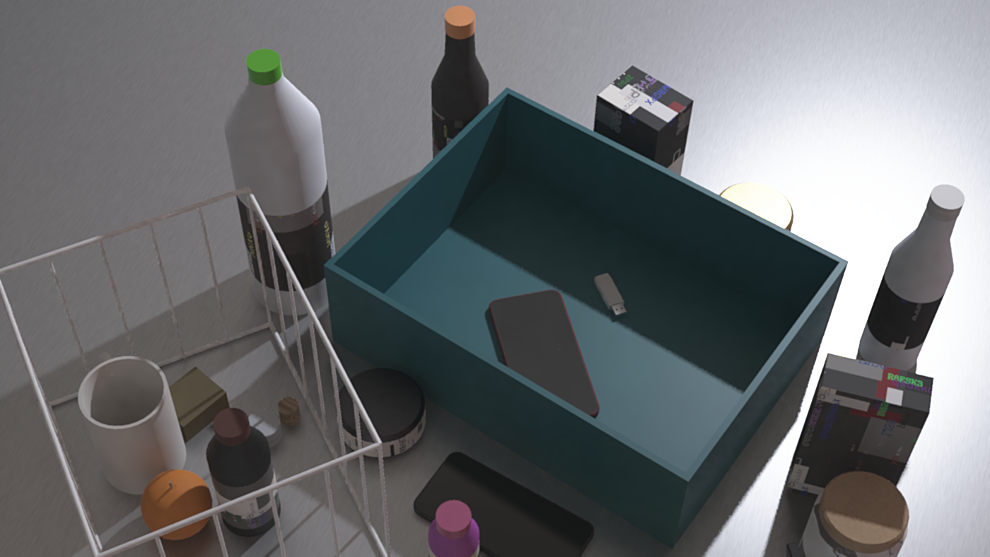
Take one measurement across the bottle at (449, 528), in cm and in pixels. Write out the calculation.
Actual size ~ 4.2 cm
Endpoints: (428, 528), (478, 528)
Size in pixels = 478 - 428 = 50 px
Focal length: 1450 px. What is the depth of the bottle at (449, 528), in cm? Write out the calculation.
Distance from the camera = focal length * actual size / size in pixels = 1450 * 4.2 / 50 = 121.8 cm
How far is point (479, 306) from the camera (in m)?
1.491
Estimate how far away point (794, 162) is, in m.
1.629
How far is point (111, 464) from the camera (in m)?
1.316
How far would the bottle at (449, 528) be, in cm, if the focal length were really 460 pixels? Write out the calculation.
Distance from the camera = focal length * actual size / size in pixels = 460 * 4.2 / 50 = 38.6 cm
